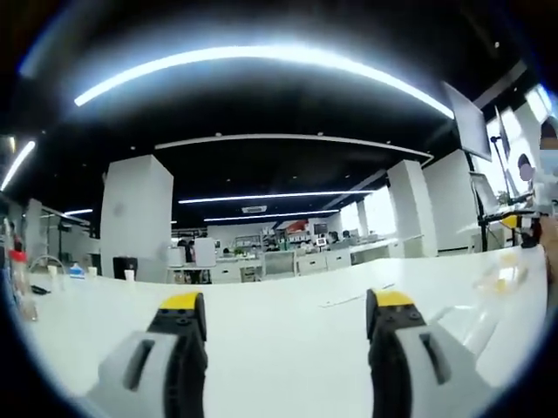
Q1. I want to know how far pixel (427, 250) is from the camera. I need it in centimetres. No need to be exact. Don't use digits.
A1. three hundred eighteen centimetres

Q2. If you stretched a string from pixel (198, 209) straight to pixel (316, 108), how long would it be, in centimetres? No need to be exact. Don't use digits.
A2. four hundred thirty-five centimetres

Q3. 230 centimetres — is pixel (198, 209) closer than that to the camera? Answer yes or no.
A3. no

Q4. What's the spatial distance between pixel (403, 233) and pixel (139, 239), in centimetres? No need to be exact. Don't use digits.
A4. five hundred fifty-three centimetres

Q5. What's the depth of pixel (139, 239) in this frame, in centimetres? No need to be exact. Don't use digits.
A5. two hundred four centimetres

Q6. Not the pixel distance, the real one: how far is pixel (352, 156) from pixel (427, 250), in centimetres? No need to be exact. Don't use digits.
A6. two hundred eighty centimetres

